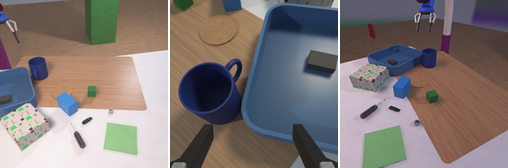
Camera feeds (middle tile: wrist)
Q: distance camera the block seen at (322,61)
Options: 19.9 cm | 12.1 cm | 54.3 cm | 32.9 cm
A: 32.9 cm
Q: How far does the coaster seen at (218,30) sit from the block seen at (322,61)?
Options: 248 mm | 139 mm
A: 248 mm
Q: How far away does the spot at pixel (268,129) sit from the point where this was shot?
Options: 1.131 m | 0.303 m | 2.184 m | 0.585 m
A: 0.303 m
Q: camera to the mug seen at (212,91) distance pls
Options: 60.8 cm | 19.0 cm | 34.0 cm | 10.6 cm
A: 34.0 cm
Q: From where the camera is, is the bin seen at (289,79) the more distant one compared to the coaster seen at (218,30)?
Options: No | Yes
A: No
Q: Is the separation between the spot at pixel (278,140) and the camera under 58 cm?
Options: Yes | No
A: Yes
